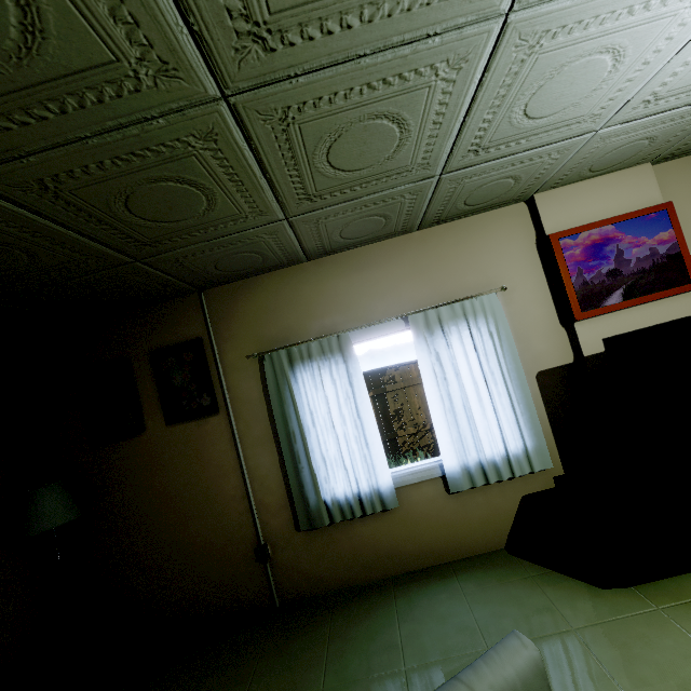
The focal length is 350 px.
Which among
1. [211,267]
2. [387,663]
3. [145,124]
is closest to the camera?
[145,124]

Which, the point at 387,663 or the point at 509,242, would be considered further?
the point at 509,242

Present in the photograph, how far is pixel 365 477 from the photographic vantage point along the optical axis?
2.92m

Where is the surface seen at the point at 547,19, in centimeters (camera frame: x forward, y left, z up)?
(123, -72, 116)

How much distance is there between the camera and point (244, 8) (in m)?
0.93

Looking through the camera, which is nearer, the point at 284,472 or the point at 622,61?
the point at 622,61

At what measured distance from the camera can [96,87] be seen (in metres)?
1.04

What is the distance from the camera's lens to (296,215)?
218 cm

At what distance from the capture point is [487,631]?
214 centimetres

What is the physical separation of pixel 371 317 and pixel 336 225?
89 cm

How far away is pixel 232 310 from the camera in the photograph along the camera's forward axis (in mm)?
3107

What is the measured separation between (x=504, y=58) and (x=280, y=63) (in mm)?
894

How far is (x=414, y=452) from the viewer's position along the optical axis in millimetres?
7680

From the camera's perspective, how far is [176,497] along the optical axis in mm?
3039

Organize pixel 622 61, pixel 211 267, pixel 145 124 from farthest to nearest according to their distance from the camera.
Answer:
pixel 211 267 > pixel 622 61 > pixel 145 124

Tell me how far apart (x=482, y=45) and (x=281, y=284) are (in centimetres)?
220

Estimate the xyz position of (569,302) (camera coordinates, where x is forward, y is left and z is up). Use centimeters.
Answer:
(282, -183, 35)

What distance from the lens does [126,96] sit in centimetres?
110

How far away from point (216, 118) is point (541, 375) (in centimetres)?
294

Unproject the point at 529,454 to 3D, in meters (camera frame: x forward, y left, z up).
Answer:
(2.86, -1.52, -0.90)

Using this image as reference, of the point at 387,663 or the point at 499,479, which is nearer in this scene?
the point at 387,663

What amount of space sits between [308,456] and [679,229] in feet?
11.7

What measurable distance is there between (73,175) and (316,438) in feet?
7.60
